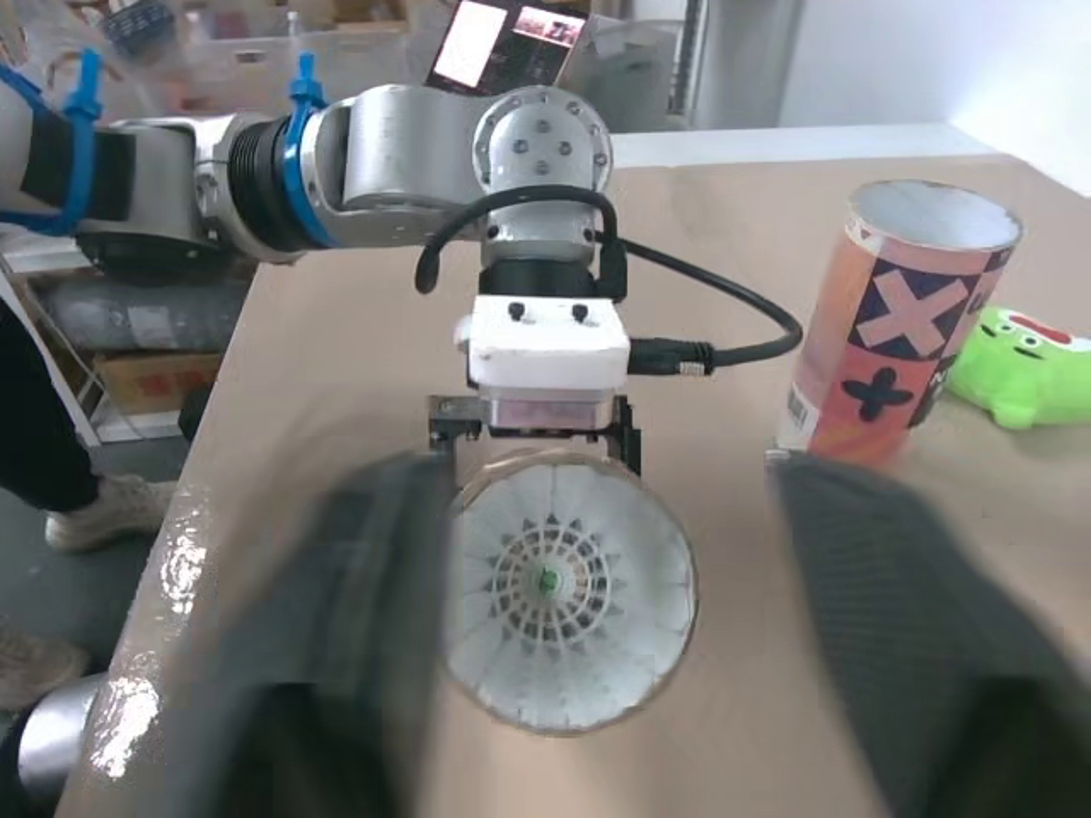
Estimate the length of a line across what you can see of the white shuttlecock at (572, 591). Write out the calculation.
True size: about 6.5 cm
Edge pixels: (563, 731), (582, 456)
Apparent size = sqrt((582 - 563)^2 + (731 - 456)^2) = 276 px
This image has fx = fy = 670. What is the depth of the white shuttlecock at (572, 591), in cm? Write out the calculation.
Depth = focal length * true size / apparent size = 670 * 6.5 / 276 = 15.8 cm
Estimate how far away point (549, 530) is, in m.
0.17
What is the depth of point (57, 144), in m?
0.28
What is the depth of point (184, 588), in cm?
30.7
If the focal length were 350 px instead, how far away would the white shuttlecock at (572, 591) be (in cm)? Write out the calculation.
Depth = focal length * true size / apparent size = 350 * 6.5 / 276 = 8.2 cm
